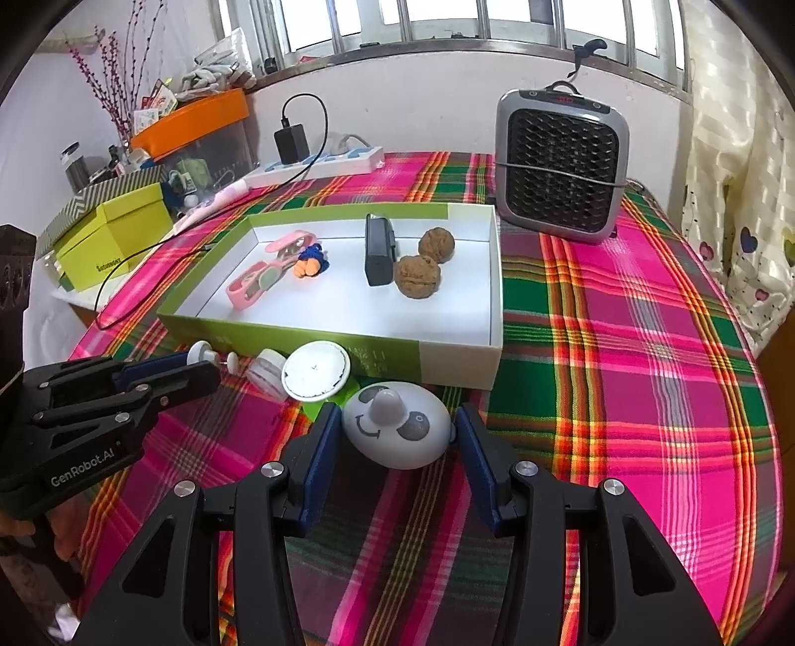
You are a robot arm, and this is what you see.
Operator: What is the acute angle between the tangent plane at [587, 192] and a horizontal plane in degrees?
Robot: 86 deg
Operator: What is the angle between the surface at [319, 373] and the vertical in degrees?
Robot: 88 deg
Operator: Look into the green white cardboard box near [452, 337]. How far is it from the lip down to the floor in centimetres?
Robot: 3 cm
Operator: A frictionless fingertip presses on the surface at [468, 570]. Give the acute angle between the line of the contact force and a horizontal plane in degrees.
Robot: 90 deg
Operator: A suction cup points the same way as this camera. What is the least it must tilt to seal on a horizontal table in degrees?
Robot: 44 deg
